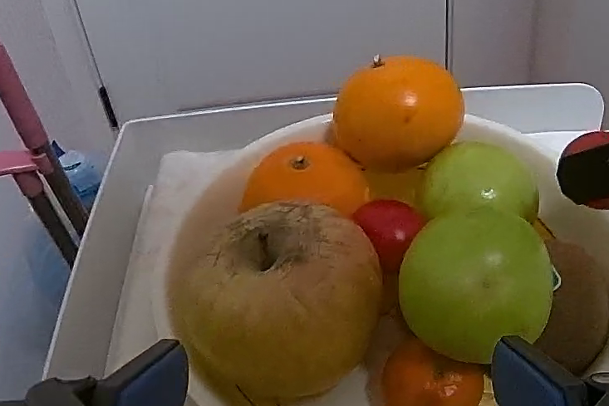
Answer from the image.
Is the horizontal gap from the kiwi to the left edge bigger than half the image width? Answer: yes
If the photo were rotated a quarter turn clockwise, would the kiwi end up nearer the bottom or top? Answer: bottom
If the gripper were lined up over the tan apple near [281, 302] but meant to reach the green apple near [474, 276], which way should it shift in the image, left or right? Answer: right
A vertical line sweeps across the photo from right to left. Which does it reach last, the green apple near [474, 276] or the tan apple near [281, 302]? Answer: the tan apple
